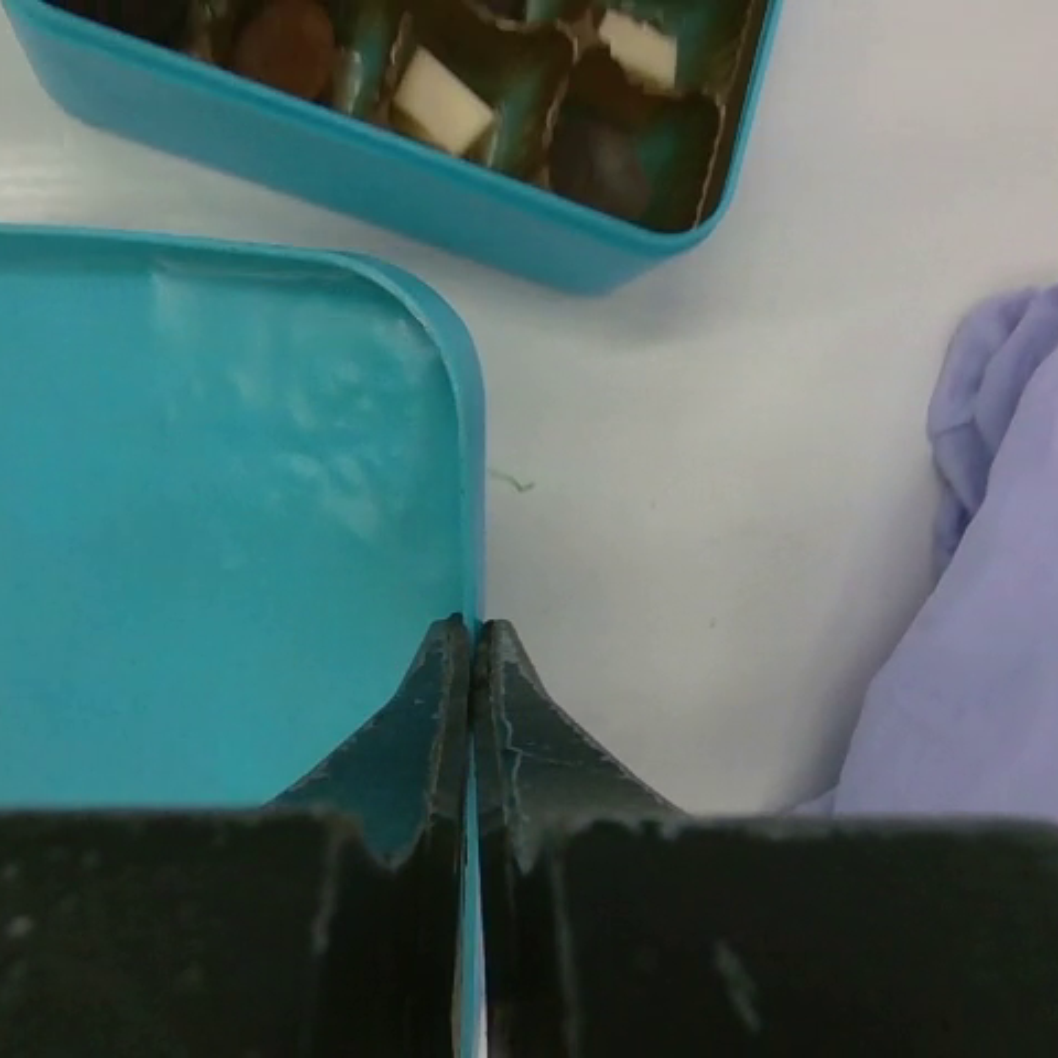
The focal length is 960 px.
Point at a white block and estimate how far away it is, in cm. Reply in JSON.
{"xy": [450, 120], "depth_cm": 25.4}
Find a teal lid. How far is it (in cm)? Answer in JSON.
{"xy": [69, 463], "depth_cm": 16.4}
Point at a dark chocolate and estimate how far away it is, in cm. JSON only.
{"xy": [600, 177], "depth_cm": 25.8}
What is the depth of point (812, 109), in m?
0.313
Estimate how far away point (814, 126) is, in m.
0.313
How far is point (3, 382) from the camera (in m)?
0.163
